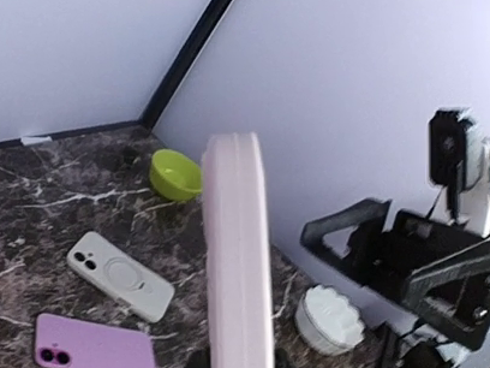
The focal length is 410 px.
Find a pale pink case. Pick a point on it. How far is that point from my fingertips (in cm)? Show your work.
Where the fingertips would meet: at (241, 365), depth ~ 9.2 cm
Pale pink case: at (234, 211), depth ~ 8.3 cm
Ahead = object depth - fingertip depth = 8.3 - 9.2 = -0.9 cm
Right of the fingertips ~ -0.2 cm
Down from the fingertips ~ -4.1 cm
Distance = sqrt(ahead**2 + right**2 + down**2) = sqrt((-0.9)**2 + (-0.2)**2 + (-4.1)**2) = 4.2 cm
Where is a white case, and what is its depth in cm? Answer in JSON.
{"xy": [117, 274], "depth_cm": 52.6}
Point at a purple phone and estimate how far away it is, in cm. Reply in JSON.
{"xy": [71, 344], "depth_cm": 40.3}
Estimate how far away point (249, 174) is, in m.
0.087
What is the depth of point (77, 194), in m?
0.623
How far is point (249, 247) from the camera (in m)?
0.080
